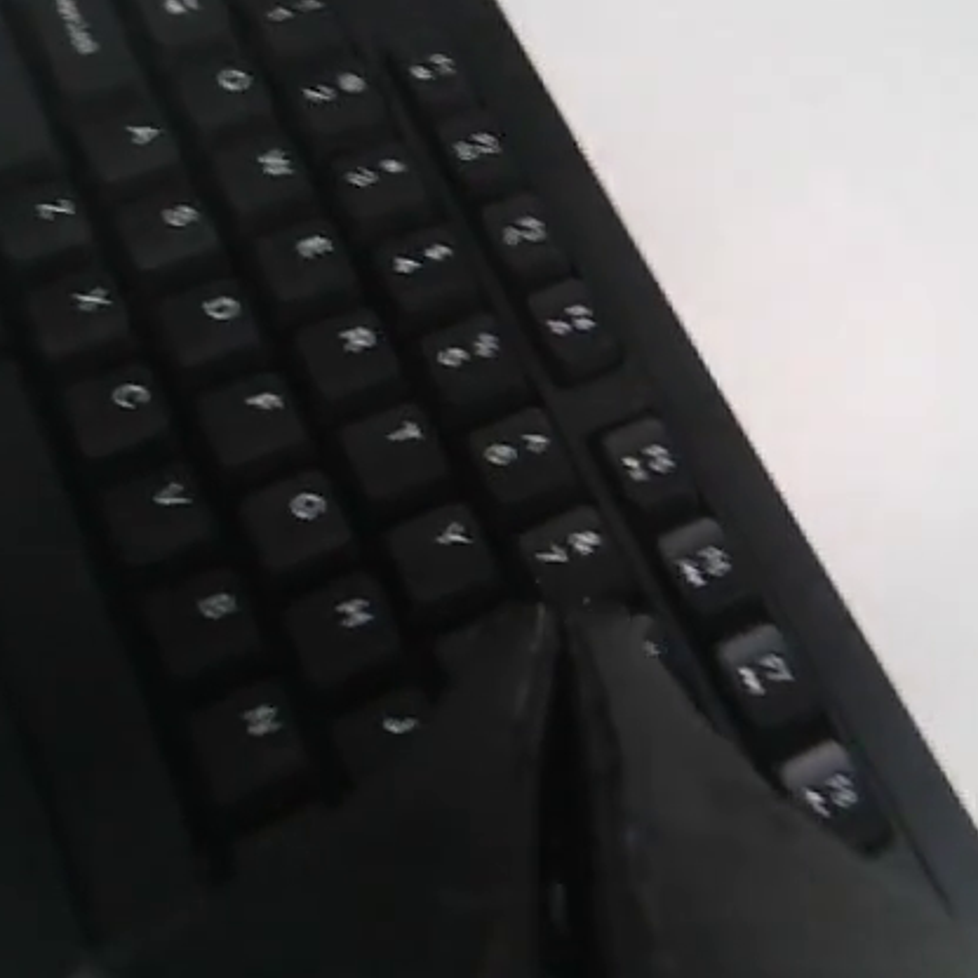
the keyboard at 240,346 forward offset from the jaw tips along the gripper's pointing direction: 3.6 in
end effector lateral offset to the keyboard at 240,346: left: 2.1 in
